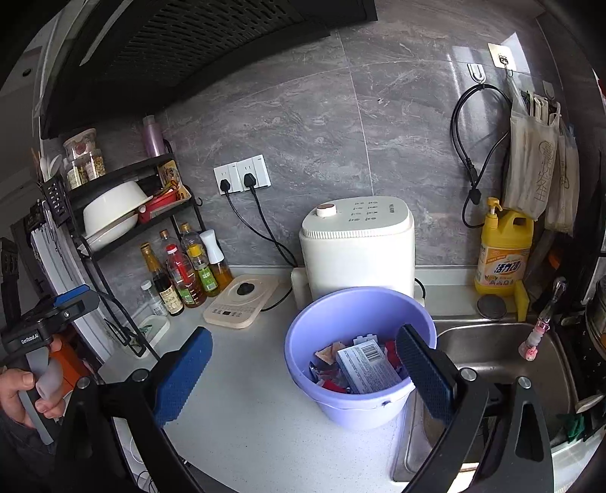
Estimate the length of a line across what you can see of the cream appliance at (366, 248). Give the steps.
Real span ≈ 18.6 cm
Edges: (303, 255), (414, 244)
Span in the image = sqrt((414 - 303)^2 + (255 - 244)^2) = 112 px
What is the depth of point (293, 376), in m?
0.245
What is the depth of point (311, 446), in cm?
28.2
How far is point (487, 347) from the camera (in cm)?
40.3
